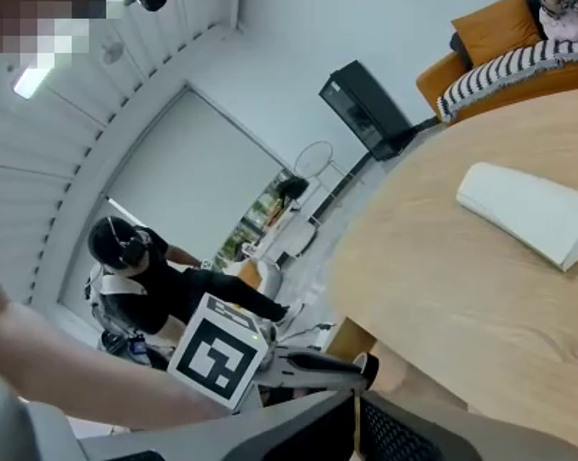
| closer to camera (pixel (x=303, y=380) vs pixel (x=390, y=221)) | pixel (x=303, y=380) |
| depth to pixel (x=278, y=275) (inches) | 95 |
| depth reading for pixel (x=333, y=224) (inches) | 88 |
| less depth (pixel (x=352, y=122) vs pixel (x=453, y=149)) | pixel (x=453, y=149) |
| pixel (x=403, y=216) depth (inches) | 12 |
